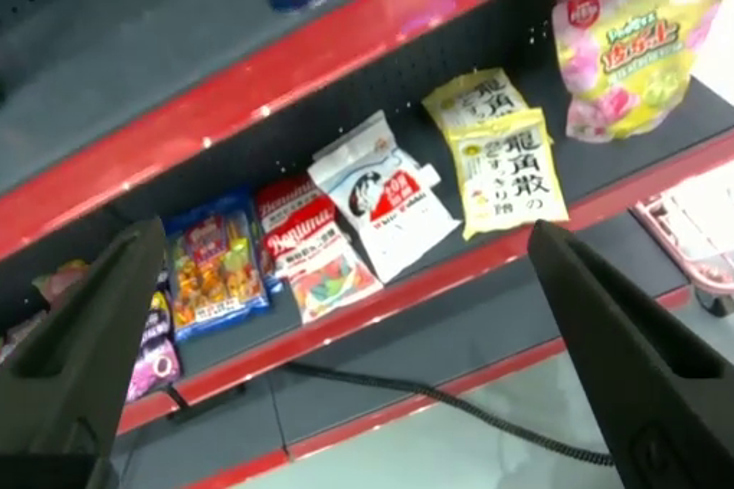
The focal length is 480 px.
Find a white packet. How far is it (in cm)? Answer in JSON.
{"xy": [367, 174], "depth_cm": 70.5}
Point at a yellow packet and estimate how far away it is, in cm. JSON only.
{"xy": [503, 151], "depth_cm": 67.4}
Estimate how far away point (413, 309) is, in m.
1.049
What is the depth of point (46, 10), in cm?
52.8
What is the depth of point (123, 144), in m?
0.346
